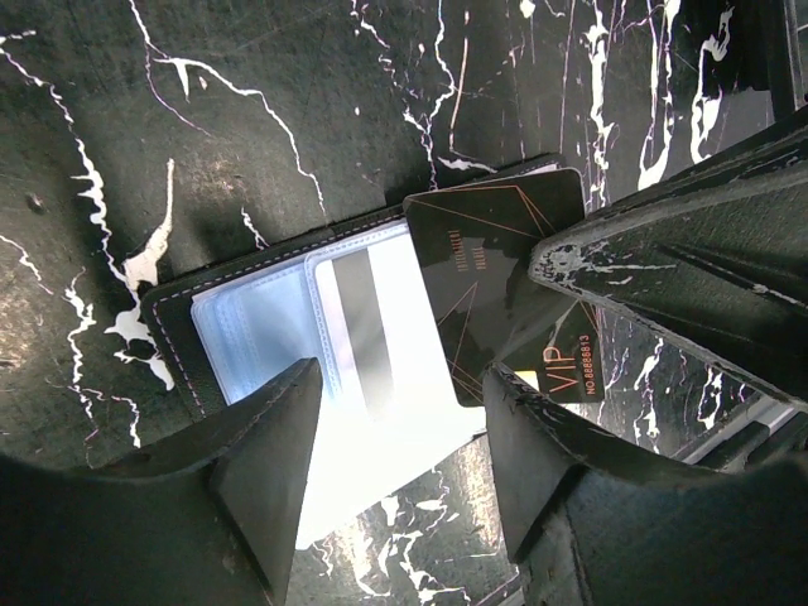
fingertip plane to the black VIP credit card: 1.4in.
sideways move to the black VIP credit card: 0.9in right.
